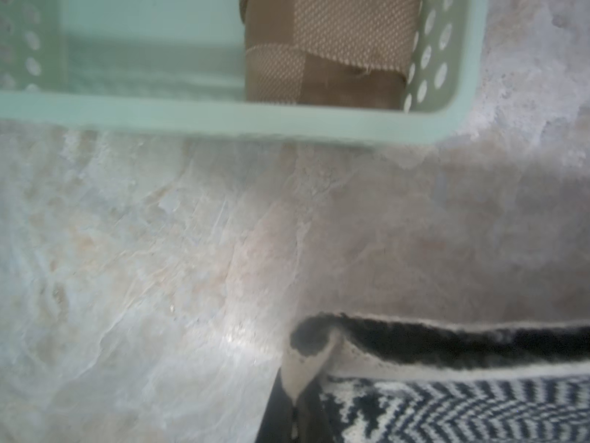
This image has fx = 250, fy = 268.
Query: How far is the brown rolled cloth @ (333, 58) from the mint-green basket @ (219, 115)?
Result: Somewhere around 6.5 centimetres.
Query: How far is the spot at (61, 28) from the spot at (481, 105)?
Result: Somewhere around 30.3 centimetres.
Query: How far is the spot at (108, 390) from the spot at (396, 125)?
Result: Somewhere around 28.3 centimetres.
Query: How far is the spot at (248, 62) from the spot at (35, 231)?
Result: Somewhere around 21.1 centimetres.
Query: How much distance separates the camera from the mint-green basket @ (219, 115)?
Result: The camera is 10.5 centimetres from the mint-green basket @ (219, 115).
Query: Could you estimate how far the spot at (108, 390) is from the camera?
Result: Estimated at 20.6 centimetres.
